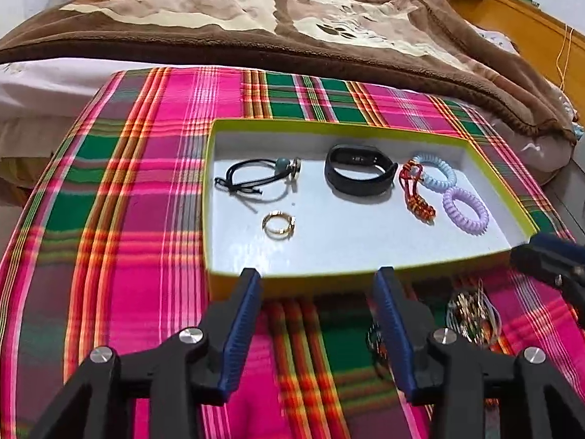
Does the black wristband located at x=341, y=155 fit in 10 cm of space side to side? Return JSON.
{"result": true}

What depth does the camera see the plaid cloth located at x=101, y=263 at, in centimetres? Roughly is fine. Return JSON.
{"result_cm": 17}

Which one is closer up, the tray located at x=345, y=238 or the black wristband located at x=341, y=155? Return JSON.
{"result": "tray"}

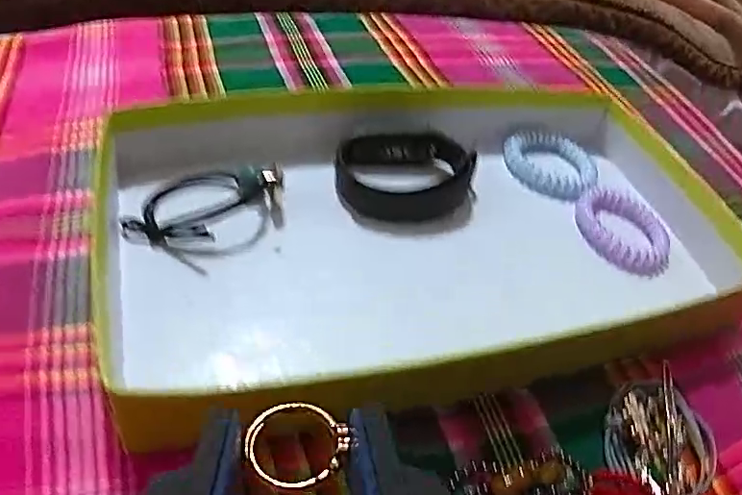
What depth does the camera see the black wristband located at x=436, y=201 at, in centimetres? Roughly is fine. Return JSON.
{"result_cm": 25}

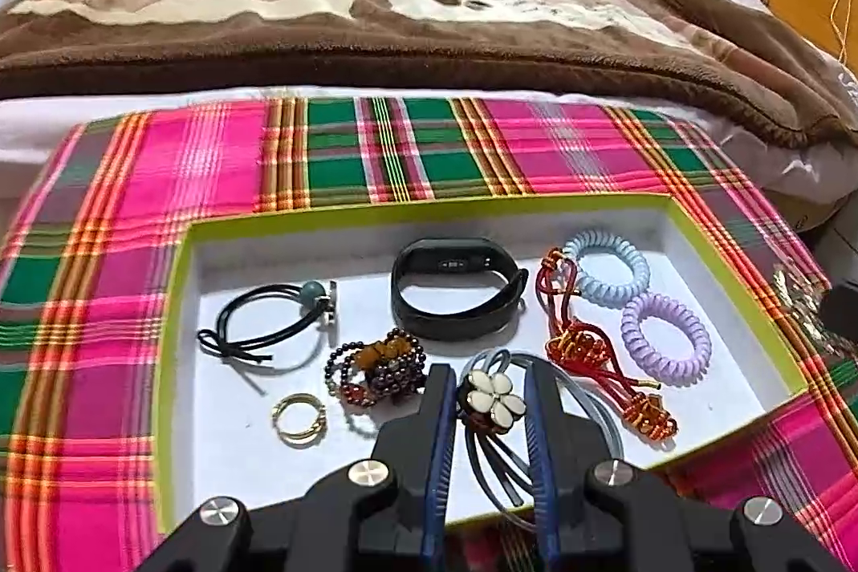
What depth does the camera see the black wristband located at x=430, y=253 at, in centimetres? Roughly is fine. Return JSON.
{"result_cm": 24}

